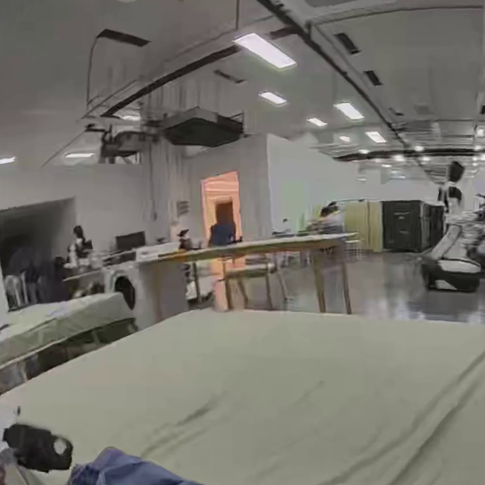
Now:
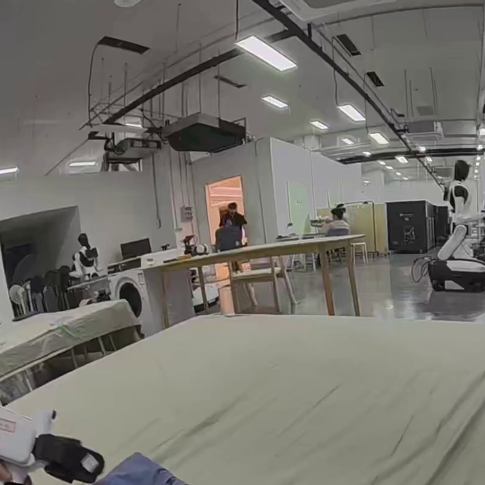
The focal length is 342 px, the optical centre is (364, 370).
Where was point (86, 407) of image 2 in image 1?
[78, 398]
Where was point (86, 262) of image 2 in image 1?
[80, 254]
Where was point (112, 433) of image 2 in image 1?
[105, 423]
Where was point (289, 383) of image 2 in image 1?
[277, 377]
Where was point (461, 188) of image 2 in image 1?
[455, 189]
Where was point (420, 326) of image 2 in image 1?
[408, 326]
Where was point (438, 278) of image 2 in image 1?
[430, 277]
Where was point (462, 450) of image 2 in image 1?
[437, 443]
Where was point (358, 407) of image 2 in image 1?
[341, 401]
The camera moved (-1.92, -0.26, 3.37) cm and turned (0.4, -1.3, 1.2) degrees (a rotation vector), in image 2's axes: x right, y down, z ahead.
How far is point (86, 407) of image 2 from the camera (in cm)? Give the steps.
Match in image 1: (78, 398)
Lens distortion: too large to triangulate
Depth by eye ≈ 72.4 cm
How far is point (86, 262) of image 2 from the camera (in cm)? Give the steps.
Match in image 1: (80, 254)
Lens distortion: too large to triangulate
Depth by eye ≈ 452.4 cm
